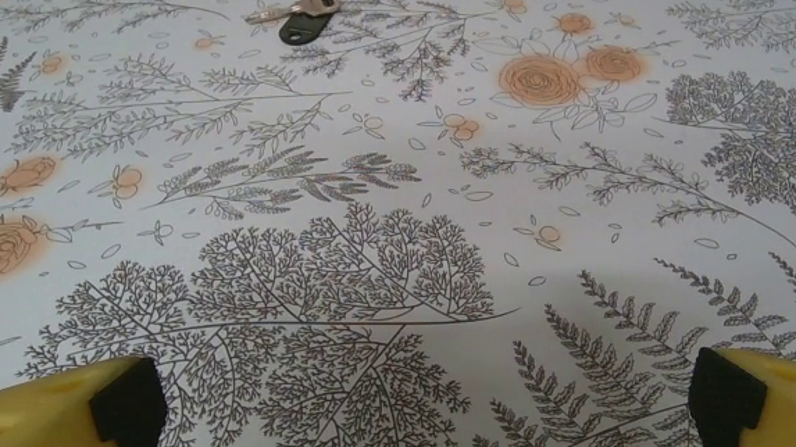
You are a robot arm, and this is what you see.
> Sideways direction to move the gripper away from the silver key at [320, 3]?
right
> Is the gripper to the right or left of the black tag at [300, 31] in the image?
right
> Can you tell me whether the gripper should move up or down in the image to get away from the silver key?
down
